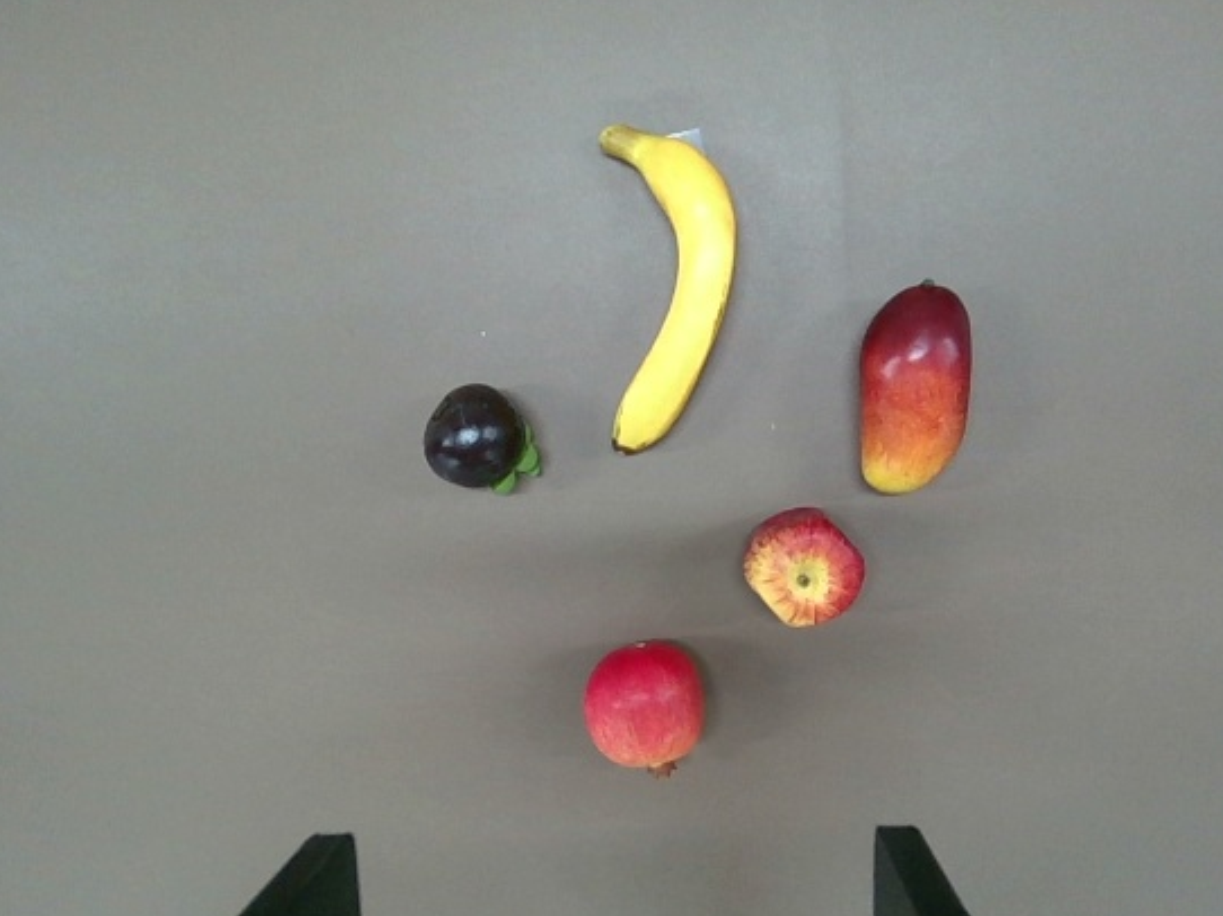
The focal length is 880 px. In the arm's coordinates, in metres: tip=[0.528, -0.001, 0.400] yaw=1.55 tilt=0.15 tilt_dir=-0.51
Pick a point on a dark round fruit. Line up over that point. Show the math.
Dark round fruit: pixel (477, 429)
Going straight down, the gripper lands at: (707, 475)
Offset right in the picture ≈ -0.132 m
Offset up in the picture ≈ 0.037 m
Picture right, in the arm's axes = (cos(yaw), sin(yaw)) = (cos(1.55), sin(1.55)) = (0.021, 1.000)
Picture up, in the arm's axes = (-sin(yaw), cos(yaw)) = (-1.000, 0.021)
Move = offset right * picture right + offset up * picture up = -0.132 * (0.021, 1.000) + 0.037 * (-1.000, 0.021) = (-0.040, -0.131) m
Target = tip + move = (0.528, -0.001) + (-0.040, -0.131) = (0.488, -0.132) m
Length of the move = sqrt((-0.040)^2 + (-0.131)^2) = 0.137 m
Lined up before moving (within 0.02 m)? 0.137 >= 0.02, so no
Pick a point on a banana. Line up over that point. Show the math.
Banana: pixel (678, 172)
Going straight down, the gripper lands at: (707, 475)
Offset right in the picture ≈ -0.015 m
Offset up in the picture ≈ 0.180 m
Picture right, in the arm's axes = (cos(yaw), sin(yaw)) = (cos(1.55), sin(1.55)) = (0.021, 1.000)
Picture up, in the arm's axes = (-sin(yaw), cos(yaw)) = (-1.000, 0.021)
Move = offset right * picture right + offset up * picture up = -0.015 * (0.021, 1.000) + 0.180 * (-1.000, 0.021) = (-0.180, -0.011) m
Target = tip + move = (0.528, -0.001) + (-0.180, -0.011) = (0.348, -0.012) m
Length of the move = sqrt((-0.180)^2 + (-0.011)^2) = 0.180 m
Lined up before moving (within 0.02 m)? 0.180 >= 0.02, so no
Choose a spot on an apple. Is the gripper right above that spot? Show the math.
Apple: pixel (802, 565)
Going straight down, the gripper lands at: (707, 475)
Offset right in the picture ≈ 0.057 m
Offset up in the picture ≈ -0.042 m
Picture right, in the arm's axes = (cos(yaw), sin(yaw)) = (cos(1.55), sin(1.55)) = (0.021, 1.000)
Picture up, in the arm's axes = (-sin(yaw), cos(yaw)) = (-1.000, 0.021)
Move = offset right * picture right + offset up * picture up = 0.057 * (0.021, 1.000) + (-0.042) * (-1.000, 0.021) = (0.043, 0.056) m
Target = tip + move = (0.528, -0.001) + (0.043, 0.056) = (0.571, 0.055) m
Length of the move = sqrt(0.043^2 + 0.056^2) = 0.071 m
Lined up (within 0.02 m)? 0.071 >= 0.02, so no
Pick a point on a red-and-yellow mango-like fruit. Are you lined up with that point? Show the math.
Red-and-yellow mango-like fruit: pixel (919, 335)
Going straight down, the gripper lands at: (707, 475)
Offset right in the picture ≈ 0.119 m
Offset up in the picture ≈ 0.087 m
Picture right, in the arm's axes = (cos(yaw), sin(yaw)) = (cos(1.55), sin(1.55)) = (0.021, 1.000)
Picture up, in the arm's axes = (-sin(yaw), cos(yaw)) = (-1.000, 0.021)
Move = offset right * picture right + offset up * picture up = 0.119 * (0.021, 1.000) + 0.087 * (-1.000, 0.021) = (-0.085, 0.121) m
Target = tip + move = (0.528, -0.001) + (-0.085, 0.121) = (0.443, 0.120) m
Length of the move = sqrt((-0.085)^2 + 0.121^2) = 0.148 m
Lined up (within 0.02 m)? 0.148 >= 0.02, so no
